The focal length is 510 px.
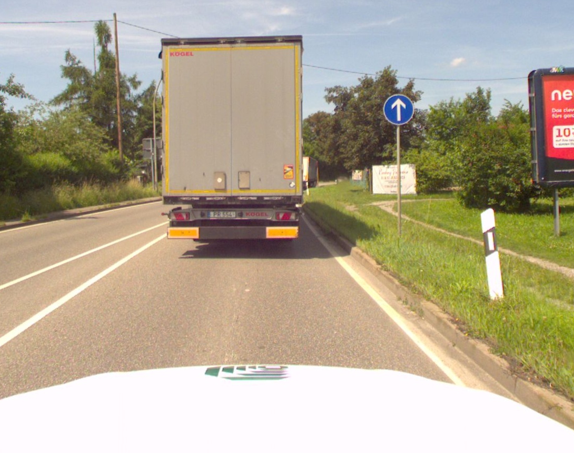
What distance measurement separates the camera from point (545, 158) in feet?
41.9

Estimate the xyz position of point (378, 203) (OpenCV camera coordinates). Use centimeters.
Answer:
(466, -127, 2746)

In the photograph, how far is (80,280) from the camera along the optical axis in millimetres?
7256

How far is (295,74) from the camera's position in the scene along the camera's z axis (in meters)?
8.98

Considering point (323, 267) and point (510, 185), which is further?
point (510, 185)

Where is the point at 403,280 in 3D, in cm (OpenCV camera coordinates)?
(140, 64, 664)

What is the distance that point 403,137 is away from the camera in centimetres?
3487

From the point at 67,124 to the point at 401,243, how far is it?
2178cm

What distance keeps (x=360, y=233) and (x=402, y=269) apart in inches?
171

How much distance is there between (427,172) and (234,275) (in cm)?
2381

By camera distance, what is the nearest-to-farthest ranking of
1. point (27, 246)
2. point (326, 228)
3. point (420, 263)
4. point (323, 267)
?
1. point (420, 263)
2. point (323, 267)
3. point (27, 246)
4. point (326, 228)

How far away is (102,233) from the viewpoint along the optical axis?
43.3 feet

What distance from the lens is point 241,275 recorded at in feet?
28.6

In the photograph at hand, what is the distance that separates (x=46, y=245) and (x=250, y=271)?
5.39 meters

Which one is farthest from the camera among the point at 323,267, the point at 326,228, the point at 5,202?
the point at 5,202

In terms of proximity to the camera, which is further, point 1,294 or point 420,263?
point 420,263

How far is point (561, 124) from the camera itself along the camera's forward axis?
1280 centimetres

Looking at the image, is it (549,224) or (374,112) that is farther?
(374,112)

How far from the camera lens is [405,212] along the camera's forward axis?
70.0ft

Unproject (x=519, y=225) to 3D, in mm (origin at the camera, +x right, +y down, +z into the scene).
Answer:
(6601, -104, 15562)

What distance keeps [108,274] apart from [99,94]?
105ft

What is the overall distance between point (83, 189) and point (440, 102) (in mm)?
53677

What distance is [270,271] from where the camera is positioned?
26.6 feet
